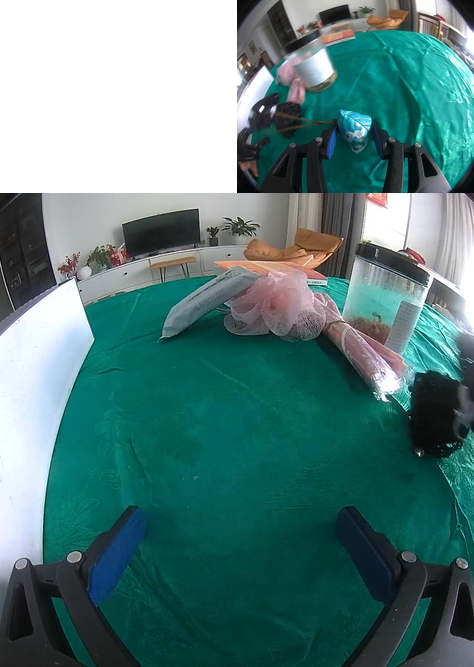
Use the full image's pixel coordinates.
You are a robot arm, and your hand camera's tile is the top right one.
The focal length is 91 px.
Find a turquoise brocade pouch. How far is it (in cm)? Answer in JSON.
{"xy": [356, 131], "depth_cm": 9.1}
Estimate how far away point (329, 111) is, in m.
0.156
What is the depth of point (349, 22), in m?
1.868
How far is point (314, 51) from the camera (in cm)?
12.8
